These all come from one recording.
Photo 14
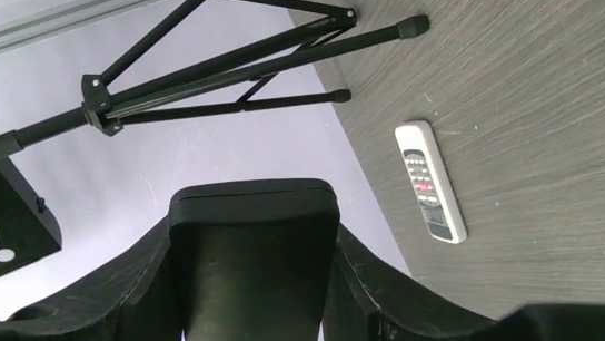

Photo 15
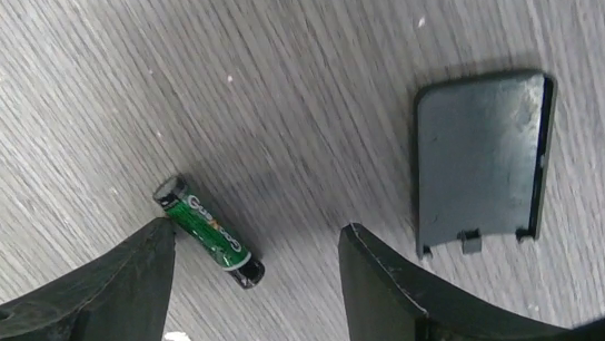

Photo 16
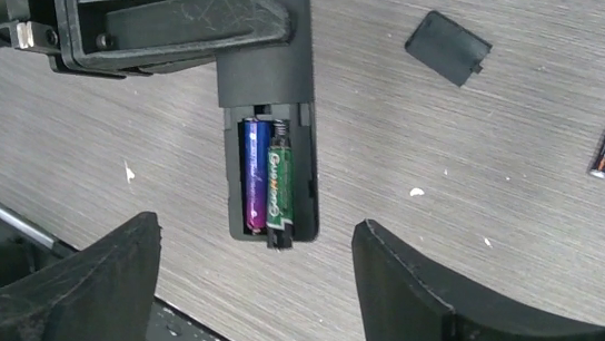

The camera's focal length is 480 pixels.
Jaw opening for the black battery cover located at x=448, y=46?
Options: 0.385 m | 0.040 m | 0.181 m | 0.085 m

0.040 m

